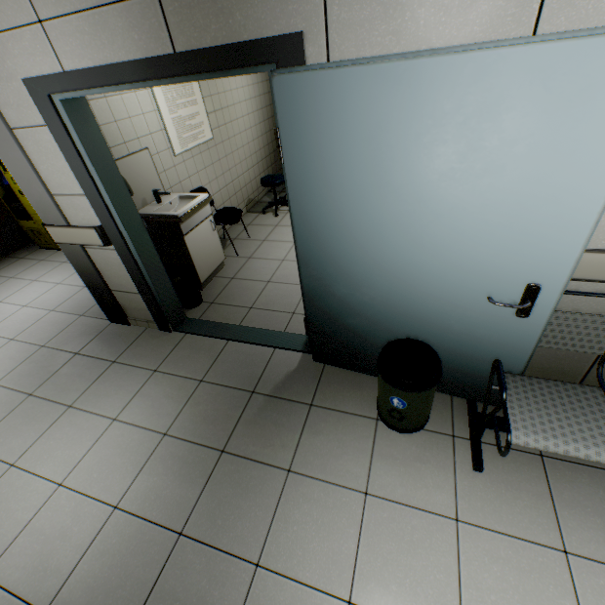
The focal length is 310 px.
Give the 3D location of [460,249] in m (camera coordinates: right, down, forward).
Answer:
(0.81, -0.28, 1.61)

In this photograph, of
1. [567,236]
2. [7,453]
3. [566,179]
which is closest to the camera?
[566,179]

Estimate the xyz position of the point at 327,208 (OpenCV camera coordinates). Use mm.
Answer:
(140, -533, 1760)

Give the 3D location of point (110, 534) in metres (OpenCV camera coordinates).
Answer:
(-1.15, 1.39, 1.89)

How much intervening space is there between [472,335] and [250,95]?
17.9 ft

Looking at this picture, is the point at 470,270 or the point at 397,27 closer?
the point at 397,27

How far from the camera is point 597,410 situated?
1648mm

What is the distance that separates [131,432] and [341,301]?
6.21ft

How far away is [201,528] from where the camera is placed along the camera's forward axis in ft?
6.09

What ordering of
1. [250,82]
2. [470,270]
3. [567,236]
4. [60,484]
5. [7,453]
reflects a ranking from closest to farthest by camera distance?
[567,236]
[470,270]
[60,484]
[7,453]
[250,82]

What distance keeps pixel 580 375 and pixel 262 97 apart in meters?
6.22

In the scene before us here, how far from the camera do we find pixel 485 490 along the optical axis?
1.83 metres

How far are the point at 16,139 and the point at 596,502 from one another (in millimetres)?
4425

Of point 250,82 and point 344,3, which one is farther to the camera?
point 250,82

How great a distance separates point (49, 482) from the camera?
7.16ft

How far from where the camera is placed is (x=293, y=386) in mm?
2560

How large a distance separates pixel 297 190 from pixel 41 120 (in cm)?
191

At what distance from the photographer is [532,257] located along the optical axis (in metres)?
1.49

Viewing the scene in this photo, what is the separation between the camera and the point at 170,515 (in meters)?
1.93

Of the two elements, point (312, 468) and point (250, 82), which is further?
point (250, 82)

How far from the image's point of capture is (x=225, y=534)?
5.96ft

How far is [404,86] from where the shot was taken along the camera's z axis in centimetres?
128

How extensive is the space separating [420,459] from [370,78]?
2125mm
